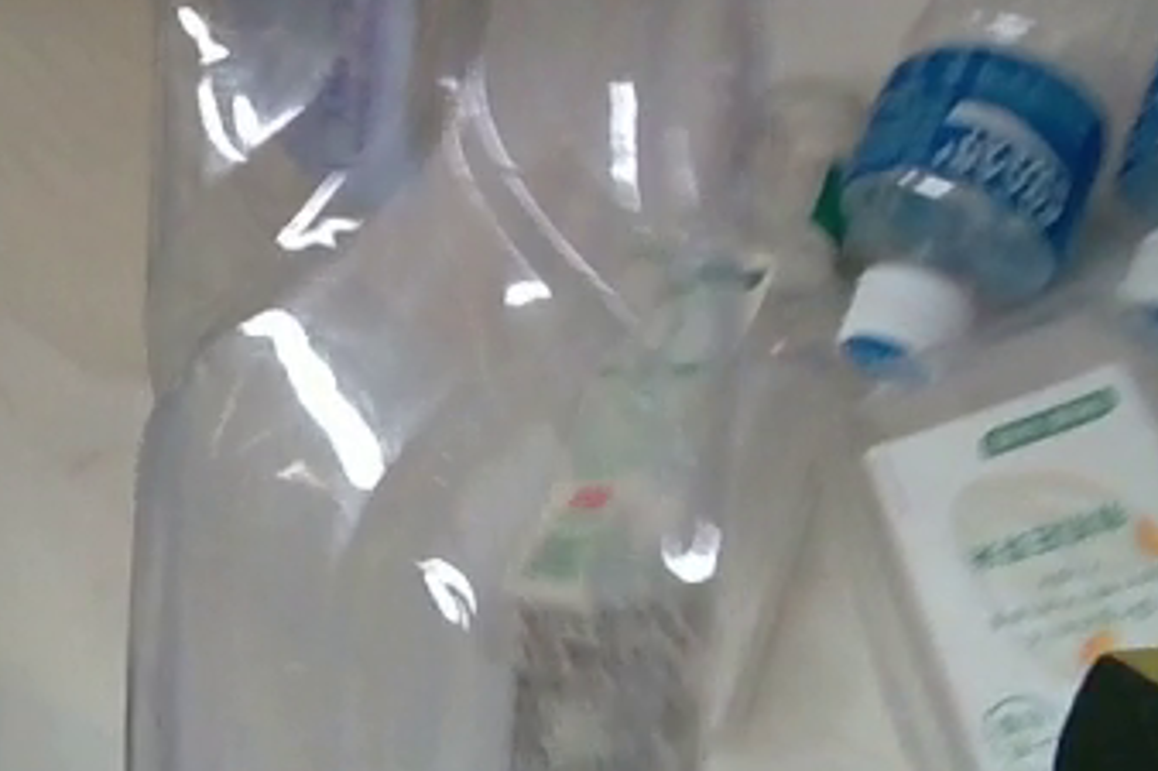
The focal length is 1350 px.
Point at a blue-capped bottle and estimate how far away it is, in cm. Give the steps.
Pixel: (971, 176)
Edges: (881, 94), (1096, 175)
Span in pixels = √((1096 - 881)² + (175 - 94)²) = 230 px
True span ≈ 6.0 cm
Distance = focal length × true span / span in pixels = 1350 × 6.0 / 230 = 35.2 cm
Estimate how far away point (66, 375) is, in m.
0.61
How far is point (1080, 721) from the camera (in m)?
0.09
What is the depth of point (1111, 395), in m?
0.30
